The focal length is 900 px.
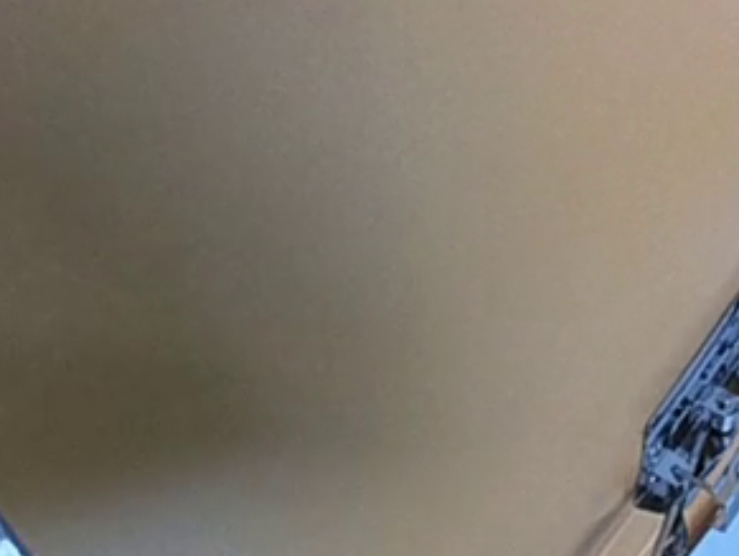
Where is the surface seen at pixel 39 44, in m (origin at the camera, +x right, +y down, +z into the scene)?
(-0.031, -0.023, 0.080)

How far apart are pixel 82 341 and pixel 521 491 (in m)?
0.100

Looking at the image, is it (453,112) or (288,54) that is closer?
(288,54)

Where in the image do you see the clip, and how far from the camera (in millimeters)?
(727, 394), 230 millimeters

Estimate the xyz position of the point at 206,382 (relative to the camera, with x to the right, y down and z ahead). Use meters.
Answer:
(-0.019, 0.012, 0.104)

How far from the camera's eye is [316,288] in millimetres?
114

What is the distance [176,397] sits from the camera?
102mm

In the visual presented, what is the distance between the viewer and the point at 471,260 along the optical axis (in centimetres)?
13.5

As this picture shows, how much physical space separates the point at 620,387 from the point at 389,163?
0.301 feet

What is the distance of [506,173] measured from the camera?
0.137 m

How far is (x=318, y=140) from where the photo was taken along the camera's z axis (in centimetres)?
10.8

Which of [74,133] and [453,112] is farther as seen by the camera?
[453,112]

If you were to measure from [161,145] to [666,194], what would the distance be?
0.121 metres

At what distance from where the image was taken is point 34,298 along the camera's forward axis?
0.283ft

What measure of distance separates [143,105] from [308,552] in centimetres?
6.9

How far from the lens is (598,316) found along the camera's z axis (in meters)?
0.169

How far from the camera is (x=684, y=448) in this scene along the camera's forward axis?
0.713 ft

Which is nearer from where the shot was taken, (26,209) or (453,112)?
(26,209)
